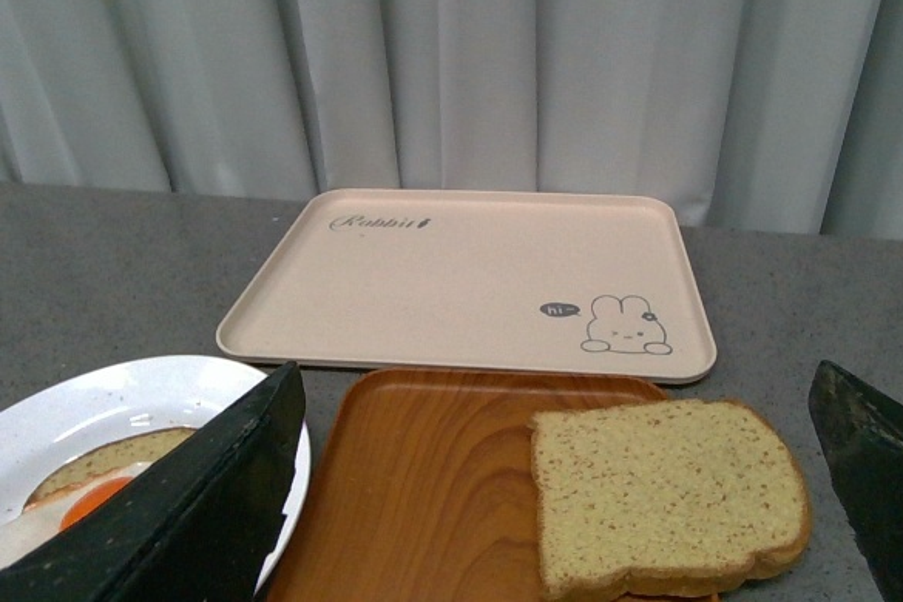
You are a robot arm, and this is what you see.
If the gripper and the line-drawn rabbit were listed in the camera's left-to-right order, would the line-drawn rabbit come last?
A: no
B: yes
B
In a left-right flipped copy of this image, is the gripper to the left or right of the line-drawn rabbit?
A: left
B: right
B
